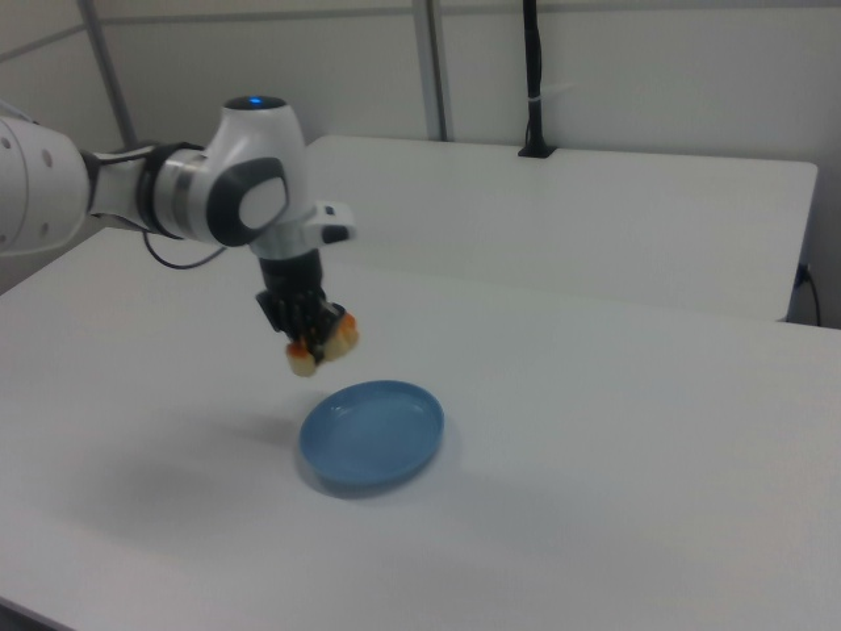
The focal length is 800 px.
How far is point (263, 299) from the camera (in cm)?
104.2
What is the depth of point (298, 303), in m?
0.999
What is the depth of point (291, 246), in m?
0.930
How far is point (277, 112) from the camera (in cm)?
85.6
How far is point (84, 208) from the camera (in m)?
0.647
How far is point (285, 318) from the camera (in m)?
1.029
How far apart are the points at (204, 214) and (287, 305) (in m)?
0.234
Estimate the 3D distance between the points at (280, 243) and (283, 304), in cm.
11.1
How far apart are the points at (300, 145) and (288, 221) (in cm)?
8.7
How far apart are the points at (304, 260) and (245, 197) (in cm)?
15.7
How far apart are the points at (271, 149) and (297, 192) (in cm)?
6.8
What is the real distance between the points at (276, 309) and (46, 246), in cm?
43.1
